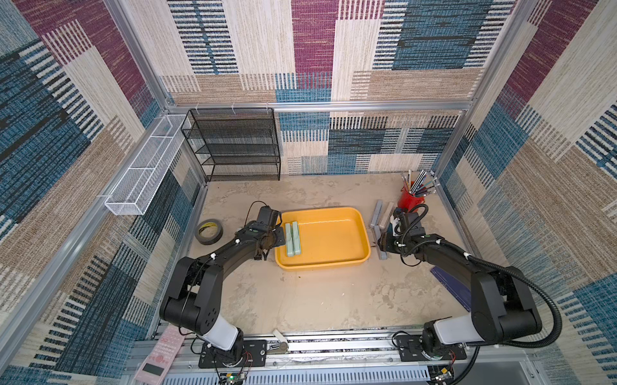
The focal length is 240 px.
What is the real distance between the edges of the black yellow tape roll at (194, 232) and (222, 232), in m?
0.12
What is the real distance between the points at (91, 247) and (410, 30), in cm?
111.1
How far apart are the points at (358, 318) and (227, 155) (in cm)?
89.8
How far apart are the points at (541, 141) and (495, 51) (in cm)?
36.3
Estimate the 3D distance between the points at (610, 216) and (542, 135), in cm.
26.4
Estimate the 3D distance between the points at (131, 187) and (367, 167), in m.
0.98
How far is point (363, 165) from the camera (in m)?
1.23
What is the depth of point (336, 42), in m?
0.79
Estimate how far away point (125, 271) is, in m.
0.74
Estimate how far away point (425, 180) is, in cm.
102.3
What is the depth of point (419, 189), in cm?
104.1
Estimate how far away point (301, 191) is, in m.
1.17
